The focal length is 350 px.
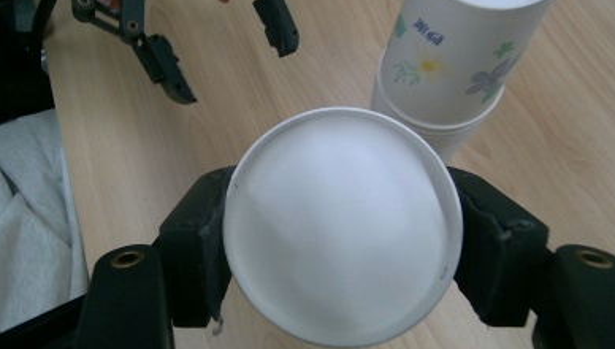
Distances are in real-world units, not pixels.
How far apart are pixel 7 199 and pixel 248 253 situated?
35.2 cm

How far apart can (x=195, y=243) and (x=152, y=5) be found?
0.394 meters

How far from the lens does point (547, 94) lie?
0.982 feet

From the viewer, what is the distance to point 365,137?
3.17 inches

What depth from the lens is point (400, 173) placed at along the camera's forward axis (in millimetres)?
80

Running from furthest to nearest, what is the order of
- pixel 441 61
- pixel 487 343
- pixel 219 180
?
pixel 487 343
pixel 441 61
pixel 219 180

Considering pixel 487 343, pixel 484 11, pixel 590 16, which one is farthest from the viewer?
pixel 590 16

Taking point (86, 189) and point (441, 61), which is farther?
point (86, 189)

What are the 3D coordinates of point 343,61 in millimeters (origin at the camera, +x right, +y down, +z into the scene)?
(34, -109, 330)

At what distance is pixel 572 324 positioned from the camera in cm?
5.6

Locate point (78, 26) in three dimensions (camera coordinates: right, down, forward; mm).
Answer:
(-253, -164, 377)

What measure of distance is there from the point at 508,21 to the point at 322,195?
10.9 centimetres

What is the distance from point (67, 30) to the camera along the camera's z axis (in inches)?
14.83

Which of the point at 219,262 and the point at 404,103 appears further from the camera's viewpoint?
the point at 404,103

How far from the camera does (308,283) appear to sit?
0.080 meters

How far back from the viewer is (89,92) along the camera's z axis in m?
0.350

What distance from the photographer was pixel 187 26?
1.186ft

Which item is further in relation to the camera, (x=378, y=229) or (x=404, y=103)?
(x=404, y=103)

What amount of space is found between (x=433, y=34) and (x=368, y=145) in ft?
0.304

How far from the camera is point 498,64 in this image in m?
0.151

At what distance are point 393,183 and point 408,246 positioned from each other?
1.5 centimetres

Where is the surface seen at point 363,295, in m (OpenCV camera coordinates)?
(0.013, 0.028, 0.079)
